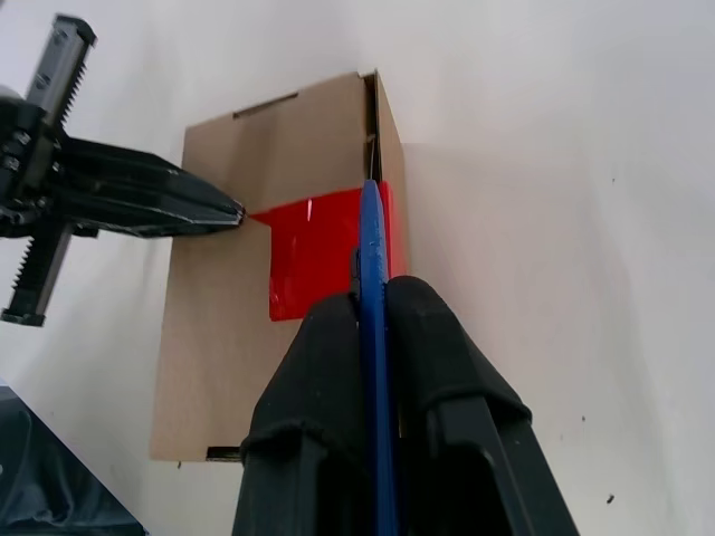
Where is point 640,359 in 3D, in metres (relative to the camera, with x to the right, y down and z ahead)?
(0.104, 0.035, 0.158)

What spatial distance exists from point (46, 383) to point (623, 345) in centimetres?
32.8

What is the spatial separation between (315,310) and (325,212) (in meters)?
0.081

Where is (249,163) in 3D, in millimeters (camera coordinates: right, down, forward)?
(-42, -41, 184)

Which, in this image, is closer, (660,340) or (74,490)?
(660,340)

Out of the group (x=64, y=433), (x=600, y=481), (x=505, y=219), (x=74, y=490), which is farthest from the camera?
(x=74, y=490)

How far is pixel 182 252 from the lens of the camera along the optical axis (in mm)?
182

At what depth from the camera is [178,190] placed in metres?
0.167

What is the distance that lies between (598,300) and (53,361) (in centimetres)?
31.9

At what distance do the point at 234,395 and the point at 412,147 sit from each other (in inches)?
5.64

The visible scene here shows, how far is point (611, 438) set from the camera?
0.506ft

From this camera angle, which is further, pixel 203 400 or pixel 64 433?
pixel 64 433

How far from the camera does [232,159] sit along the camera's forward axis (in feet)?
0.620

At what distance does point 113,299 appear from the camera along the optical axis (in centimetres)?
28.1

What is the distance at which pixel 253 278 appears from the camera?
0.541 feet

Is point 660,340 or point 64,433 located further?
point 64,433

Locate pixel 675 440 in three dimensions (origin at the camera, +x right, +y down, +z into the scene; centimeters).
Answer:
(10.9, 6.0, 14.7)

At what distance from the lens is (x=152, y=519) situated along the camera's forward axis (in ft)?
0.732

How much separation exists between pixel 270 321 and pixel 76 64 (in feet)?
0.425

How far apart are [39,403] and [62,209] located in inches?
7.26

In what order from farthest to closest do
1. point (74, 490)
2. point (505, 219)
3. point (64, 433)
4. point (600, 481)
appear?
point (74, 490)
point (64, 433)
point (505, 219)
point (600, 481)

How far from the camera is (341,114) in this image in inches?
6.77

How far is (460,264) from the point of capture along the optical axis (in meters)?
0.194
